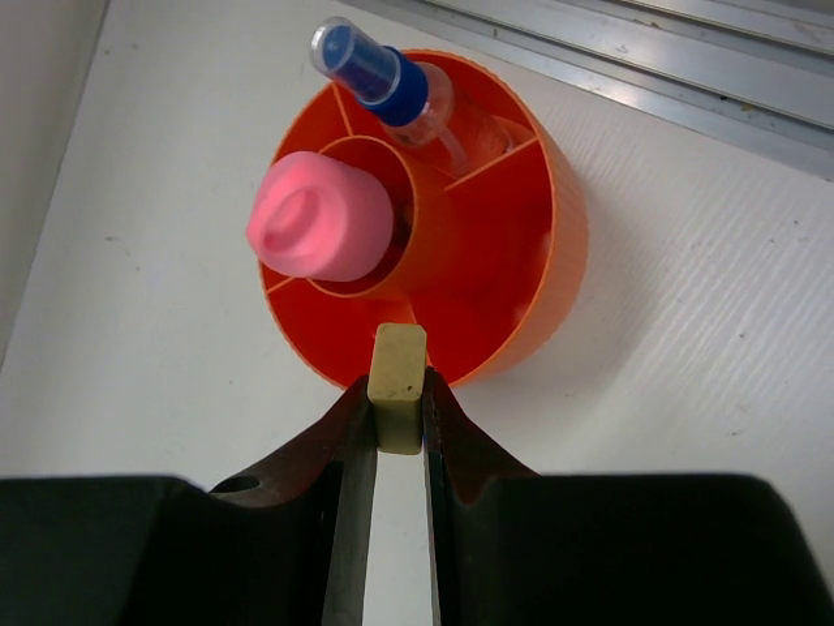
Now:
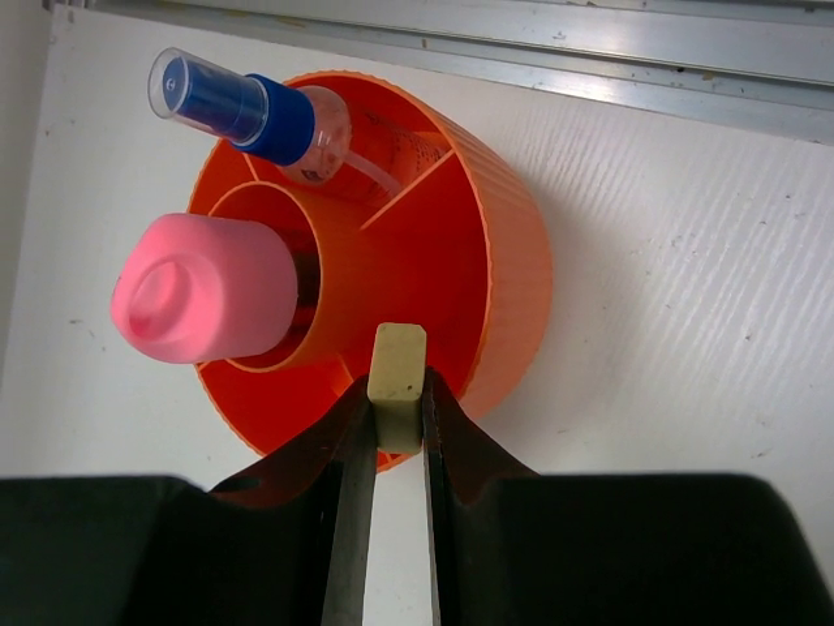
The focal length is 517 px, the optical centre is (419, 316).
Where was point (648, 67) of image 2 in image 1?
[695, 90]
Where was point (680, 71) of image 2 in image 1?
[723, 99]
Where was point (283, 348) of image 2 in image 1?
[367, 280]
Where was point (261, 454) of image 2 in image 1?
[318, 372]
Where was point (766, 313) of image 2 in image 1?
[760, 317]
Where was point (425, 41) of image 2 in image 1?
[496, 30]
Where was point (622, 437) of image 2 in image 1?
[620, 406]
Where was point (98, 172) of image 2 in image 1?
[155, 100]
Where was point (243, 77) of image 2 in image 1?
[382, 48]
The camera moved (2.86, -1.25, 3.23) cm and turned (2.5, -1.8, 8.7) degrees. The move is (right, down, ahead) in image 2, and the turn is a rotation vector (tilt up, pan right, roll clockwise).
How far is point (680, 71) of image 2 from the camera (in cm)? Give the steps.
Same point in image 1: (723, 99)
Lens distortion: small
With the camera's turn undone = (723, 99) rotated by (-2.5, 1.8, -8.7) degrees = (704, 77)
Shift in x = 704 - 680 = 24 px
Pixels from centre = 704 - 419 = 285 px
Depth = (focal length * move right - pixels from centre * move ahead) / shift = (517 * 2.86 - 285 * 3.23) / 24 = (1478.62 - 920.55) / 24 = 558.07 / 24 = 23.3 cm
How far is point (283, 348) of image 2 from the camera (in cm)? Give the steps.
Same point in image 1: (367, 280)
Lens distortion: small
With the camera's turn undone = (367, 280) rotated by (-2.5, 1.8, -8.7) degrees = (380, 310)
Shift in x = 380 - 283 = 97 px
Pixels from centre = 380 - 419 = -39 px
Depth = (focal length * move right - pixels from centre * move ahead) / shift = (517 * 2.86 - (-39) * 3.23) / 97 = (1478.62 - (-125.97)) / 97 = 1604.59 / 97 = 16.5 cm
